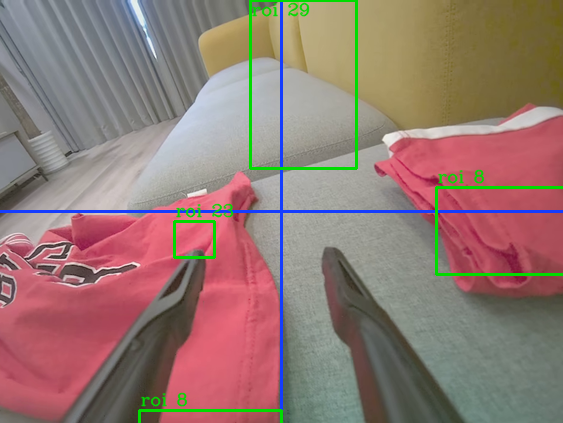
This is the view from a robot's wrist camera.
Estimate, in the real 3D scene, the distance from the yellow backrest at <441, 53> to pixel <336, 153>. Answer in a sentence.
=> Taking depth into account, the yellow backrest at <441, 53> and pixel <336, 153> are 203 millimetres apart.
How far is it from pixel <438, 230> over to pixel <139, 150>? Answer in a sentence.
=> From pixel <438, 230> to pixel <139, 150> it is 2738 millimetres.
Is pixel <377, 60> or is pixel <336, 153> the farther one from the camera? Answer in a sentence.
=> Of the pair pixel <377, 60> and pixel <336, 153>, the one farther out is pixel <377, 60>.
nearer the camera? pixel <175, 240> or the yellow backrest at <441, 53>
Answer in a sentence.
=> Comparing pixel <175, 240> and the yellow backrest at <441, 53>, the smaller distance from the camera belongs to pixel <175, 240>.
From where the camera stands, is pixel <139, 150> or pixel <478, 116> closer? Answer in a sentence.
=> Comparing how far pixel <139, 150> and pixel <478, 116> are from the camera, the nearer is pixel <478, 116>.
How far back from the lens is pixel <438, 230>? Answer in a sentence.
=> Pixel <438, 230> lies at roughly 201 millimetres from the camera.
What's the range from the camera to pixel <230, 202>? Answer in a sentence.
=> The depth at pixel <230, 202> is 258 millimetres.
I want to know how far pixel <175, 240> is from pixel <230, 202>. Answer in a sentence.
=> In the real scene, pixel <175, 240> and pixel <230, 202> are separated by 58 millimetres, point to point.
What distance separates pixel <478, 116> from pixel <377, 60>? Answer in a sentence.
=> The vector from pixel <478, 116> to pixel <377, 60> has a length of 242 millimetres.
